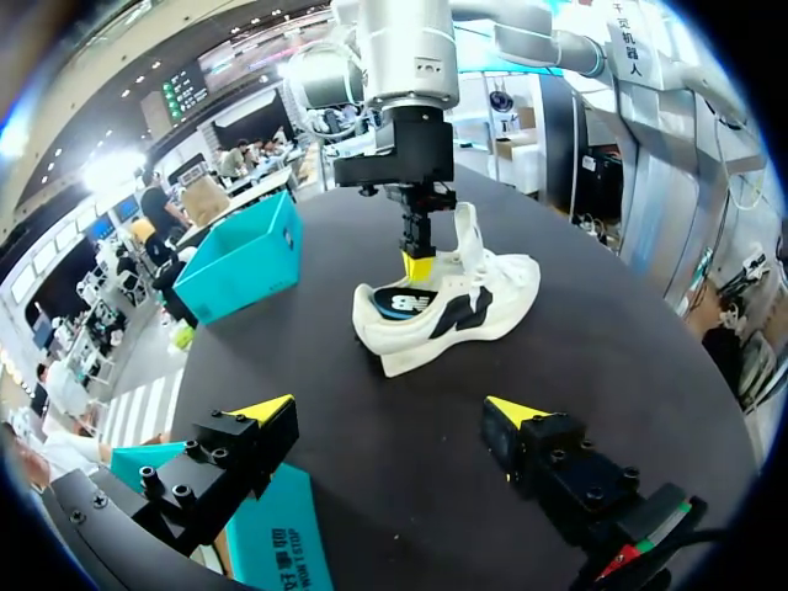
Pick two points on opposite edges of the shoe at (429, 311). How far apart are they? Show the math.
Real size ≈ 20.4 cm
Edges: (377, 355), (497, 256)
Size in pixels = √((497 - 377)² + (355 - 256)²) = 156 px
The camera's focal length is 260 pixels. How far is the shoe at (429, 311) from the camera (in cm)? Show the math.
Distance from the camera = focal length · real size / size in pixels = 260 · 20.4 / 156 = 34.0 cm
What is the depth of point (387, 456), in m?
0.27
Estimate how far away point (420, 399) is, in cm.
31.0
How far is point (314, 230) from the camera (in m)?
0.76
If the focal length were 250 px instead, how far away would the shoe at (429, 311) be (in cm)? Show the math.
Distance from the camera = focal length · real size / size in pixels = 250 · 20.4 / 156 = 32.7 cm
